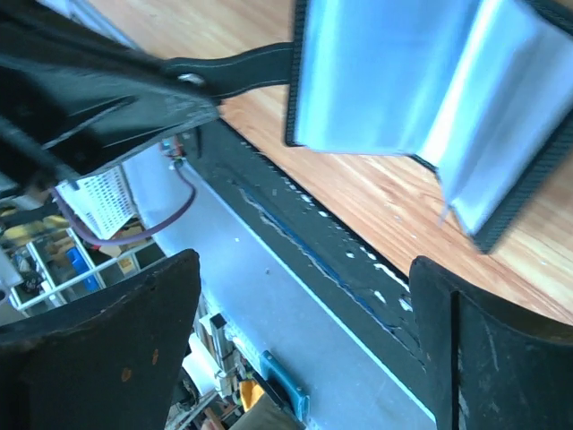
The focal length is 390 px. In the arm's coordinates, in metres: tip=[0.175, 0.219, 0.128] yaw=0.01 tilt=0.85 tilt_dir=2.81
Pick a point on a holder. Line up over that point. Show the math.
Holder: at (445, 81)
Going straight down, the gripper lands at: (460, 162)
Error right in the image ≈ -0.011 m
Error up in the image ≈ 0.044 m
Image right, in the arm's axes = (cos(yaw), sin(yaw)) = (cos(0.01), sin(0.01)) = (1.000, 0.010)
Image up, in the arm's axes = (-sin(yaw), cos(yaw)) = (-0.010, 1.000)
Move = error right × image right + error up × image up = -0.011 × (1.000, 0.010) + 0.044 × (-0.010, 1.000) = (-0.011, 0.044) m
Goal = tip + move = (0.175, 0.219) + (-0.011, 0.044) = (0.164, 0.263) m
Distance to move = √((-0.011)² + 0.044²) = 0.045 m
Lined up before moving (within 0.02 m)? 0.045 ≥ 0.02, so no
